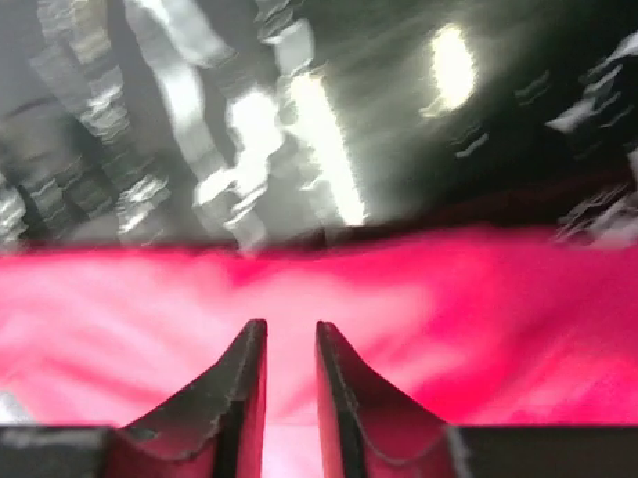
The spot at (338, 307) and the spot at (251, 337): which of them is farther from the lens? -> The spot at (338, 307).
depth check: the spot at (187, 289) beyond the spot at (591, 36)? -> Yes.
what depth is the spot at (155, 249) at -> ~0.239 m.
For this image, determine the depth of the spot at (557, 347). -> ~0.138 m.
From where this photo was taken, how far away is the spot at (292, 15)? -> ~0.133 m.
